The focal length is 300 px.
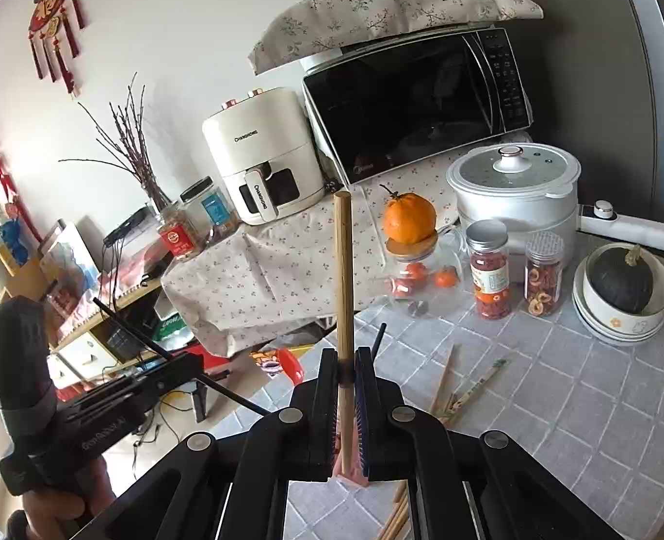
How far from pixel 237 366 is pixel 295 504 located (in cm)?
71.5

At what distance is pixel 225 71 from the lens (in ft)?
2.316

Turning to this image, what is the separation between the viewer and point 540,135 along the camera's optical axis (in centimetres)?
65.1

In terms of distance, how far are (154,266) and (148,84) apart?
583 mm

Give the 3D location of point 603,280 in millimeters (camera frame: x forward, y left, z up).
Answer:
(259, -339, -10)

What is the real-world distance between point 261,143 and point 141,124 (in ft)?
1.780

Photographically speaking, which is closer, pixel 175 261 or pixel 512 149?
pixel 512 149

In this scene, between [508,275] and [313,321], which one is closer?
[508,275]

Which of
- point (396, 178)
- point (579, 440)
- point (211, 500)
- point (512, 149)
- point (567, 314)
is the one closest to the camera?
point (211, 500)

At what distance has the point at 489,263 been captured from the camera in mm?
352

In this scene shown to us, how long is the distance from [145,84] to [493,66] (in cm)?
96.0

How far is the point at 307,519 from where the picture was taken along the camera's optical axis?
27.7 cm

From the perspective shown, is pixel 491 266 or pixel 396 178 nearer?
pixel 491 266

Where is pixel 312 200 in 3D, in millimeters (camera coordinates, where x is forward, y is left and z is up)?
(672, 46, 159)

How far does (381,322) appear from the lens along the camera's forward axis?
50.6cm

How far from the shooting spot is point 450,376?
1.213 feet

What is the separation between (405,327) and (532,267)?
225mm

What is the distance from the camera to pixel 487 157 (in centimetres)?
45.8

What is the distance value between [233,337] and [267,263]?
10.16 inches

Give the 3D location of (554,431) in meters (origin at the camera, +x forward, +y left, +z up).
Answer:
(0.237, -0.257, -0.187)

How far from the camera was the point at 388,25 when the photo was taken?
39.5cm

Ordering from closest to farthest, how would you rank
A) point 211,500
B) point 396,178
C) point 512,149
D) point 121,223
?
point 211,500 < point 512,149 < point 396,178 < point 121,223

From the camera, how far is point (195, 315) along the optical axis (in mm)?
773
